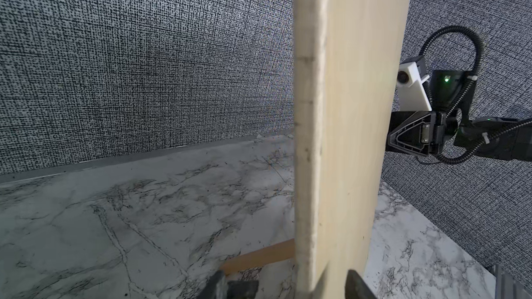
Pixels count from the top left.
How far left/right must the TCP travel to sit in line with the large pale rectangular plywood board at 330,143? right: 0.016 meters
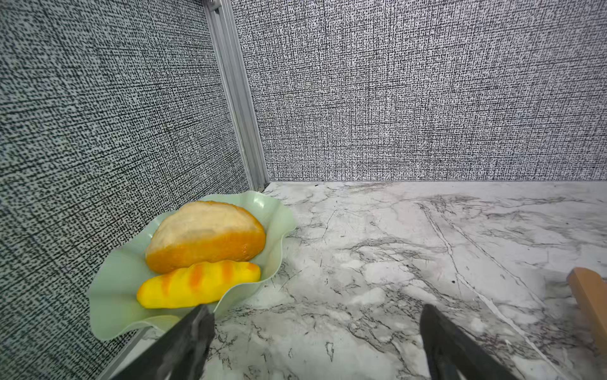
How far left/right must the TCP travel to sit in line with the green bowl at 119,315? left: 0.177 meters
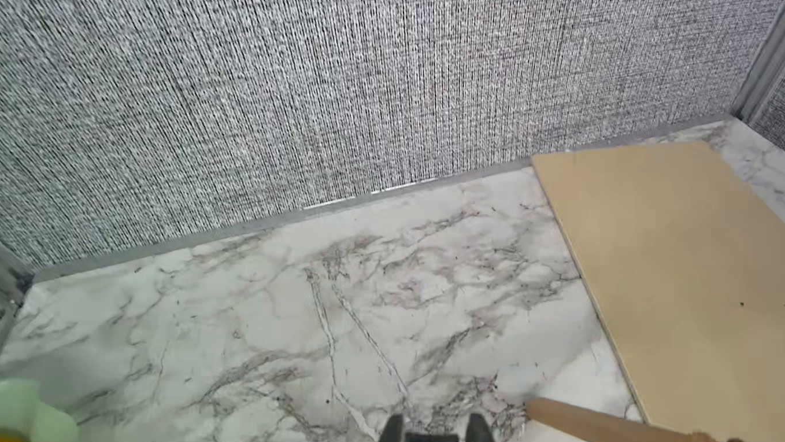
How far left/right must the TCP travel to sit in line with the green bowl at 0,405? left: 0.364 meters
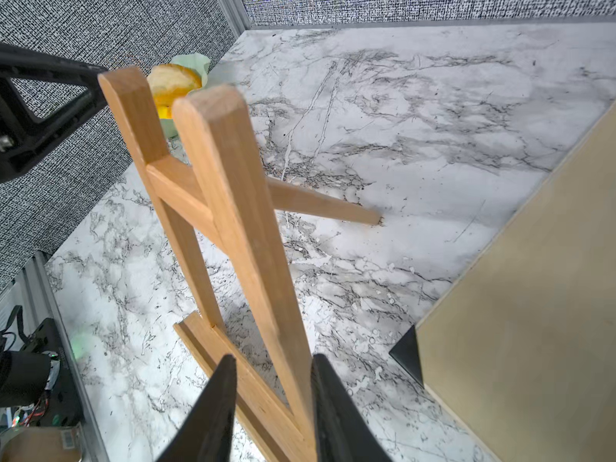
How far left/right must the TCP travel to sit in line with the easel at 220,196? left: 0.017 meters
